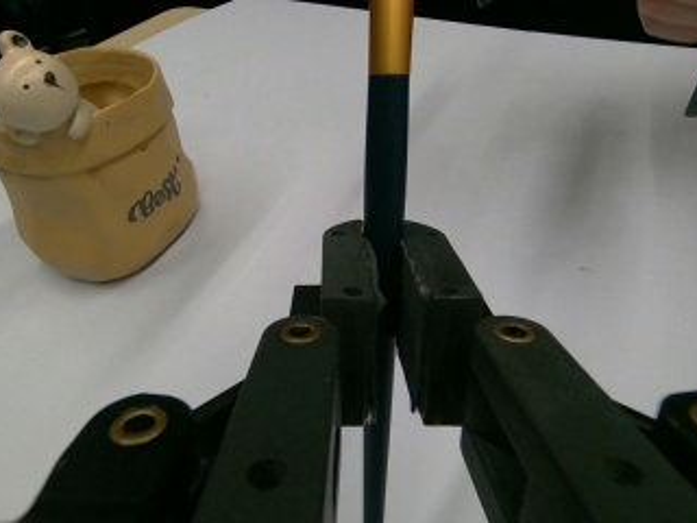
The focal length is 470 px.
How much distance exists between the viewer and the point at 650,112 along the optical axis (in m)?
0.320

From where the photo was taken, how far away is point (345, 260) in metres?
0.083

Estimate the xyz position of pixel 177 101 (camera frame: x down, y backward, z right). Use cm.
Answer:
(-11.7, -34.5, -12.5)

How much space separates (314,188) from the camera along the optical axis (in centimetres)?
26.9

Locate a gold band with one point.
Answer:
[390,40]

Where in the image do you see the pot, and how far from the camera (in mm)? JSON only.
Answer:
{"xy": [92, 184], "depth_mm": 186}

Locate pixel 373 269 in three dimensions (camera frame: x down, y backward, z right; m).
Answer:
(0.001, -0.082, 0.004)

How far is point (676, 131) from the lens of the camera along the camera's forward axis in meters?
0.302

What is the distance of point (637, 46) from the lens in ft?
1.289

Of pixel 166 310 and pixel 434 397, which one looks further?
pixel 166 310

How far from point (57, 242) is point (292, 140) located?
0.153 m

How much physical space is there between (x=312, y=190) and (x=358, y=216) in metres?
0.034

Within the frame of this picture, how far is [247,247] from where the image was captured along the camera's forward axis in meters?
0.236

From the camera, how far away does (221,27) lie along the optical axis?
44.7 centimetres

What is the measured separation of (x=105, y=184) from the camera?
0.622 feet

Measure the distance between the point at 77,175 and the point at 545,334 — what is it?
0.590 ft

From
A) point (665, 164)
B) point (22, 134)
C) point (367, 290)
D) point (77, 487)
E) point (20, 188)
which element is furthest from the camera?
point (665, 164)

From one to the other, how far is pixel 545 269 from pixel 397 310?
15.2 centimetres

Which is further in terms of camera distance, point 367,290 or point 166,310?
point 166,310
